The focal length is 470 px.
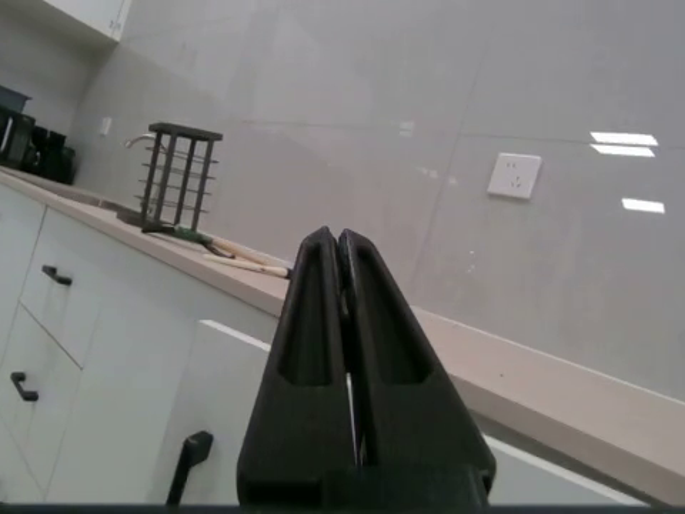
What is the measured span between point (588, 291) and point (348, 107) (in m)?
0.703

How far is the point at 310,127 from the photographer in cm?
126.7

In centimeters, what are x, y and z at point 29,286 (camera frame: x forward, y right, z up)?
(89.1, -63.6, -5.9)

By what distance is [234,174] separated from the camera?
1.418m

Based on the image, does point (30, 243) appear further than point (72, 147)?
No

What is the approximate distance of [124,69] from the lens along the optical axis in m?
1.970

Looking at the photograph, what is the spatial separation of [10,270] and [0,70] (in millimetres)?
1512

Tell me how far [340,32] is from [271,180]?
0.443 m

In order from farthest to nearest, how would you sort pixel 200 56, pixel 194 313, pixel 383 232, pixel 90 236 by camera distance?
pixel 200 56, pixel 383 232, pixel 90 236, pixel 194 313

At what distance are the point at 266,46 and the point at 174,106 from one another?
1.540ft

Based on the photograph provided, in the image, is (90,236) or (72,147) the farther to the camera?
(72,147)

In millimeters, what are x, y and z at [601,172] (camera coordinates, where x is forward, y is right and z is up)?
(861, 458, 152)

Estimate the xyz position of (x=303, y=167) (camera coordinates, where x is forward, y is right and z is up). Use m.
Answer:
(1.257, -0.109, 0.243)

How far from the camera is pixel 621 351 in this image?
0.791 metres

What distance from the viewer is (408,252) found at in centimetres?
104.4

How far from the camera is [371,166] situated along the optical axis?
1.130m

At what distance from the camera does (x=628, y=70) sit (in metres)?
0.847

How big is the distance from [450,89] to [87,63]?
1.993 metres

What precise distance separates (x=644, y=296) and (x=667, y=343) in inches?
3.10

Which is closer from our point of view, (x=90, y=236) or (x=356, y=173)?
(x=90, y=236)

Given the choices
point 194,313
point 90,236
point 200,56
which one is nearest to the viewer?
point 194,313

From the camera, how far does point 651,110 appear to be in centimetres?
82.0

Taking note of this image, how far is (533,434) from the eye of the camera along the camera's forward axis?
313mm
